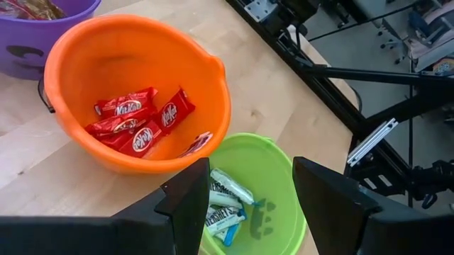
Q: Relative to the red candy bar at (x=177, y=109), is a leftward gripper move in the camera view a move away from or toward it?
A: toward
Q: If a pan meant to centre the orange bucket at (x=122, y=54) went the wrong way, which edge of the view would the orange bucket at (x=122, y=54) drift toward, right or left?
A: left
